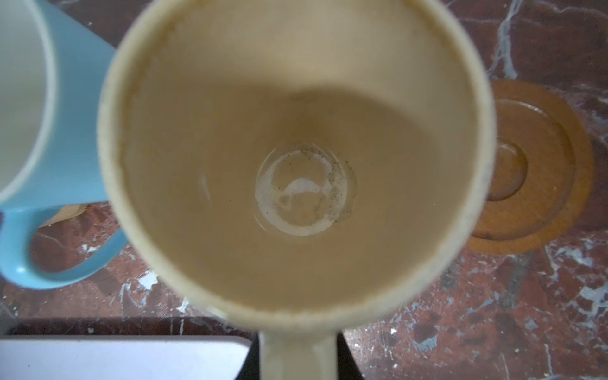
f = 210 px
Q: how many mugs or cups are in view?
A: There are two in view.
Q: Depth comparison between the amber disc located at (533, 170) and the surface at (206, 366): which is farther?
A: the surface at (206, 366)
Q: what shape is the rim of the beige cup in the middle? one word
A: Round
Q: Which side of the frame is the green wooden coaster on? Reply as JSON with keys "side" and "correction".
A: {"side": "right", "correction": "the wooden coaster is brown, not green"}
Q: What depth would a depth sensor at the camera report for the surface at (89, 345), in inches?
A: about 7.8 inches
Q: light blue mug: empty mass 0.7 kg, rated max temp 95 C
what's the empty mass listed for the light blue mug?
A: The light blue mug's empty mass is listed as 0.7 kg.
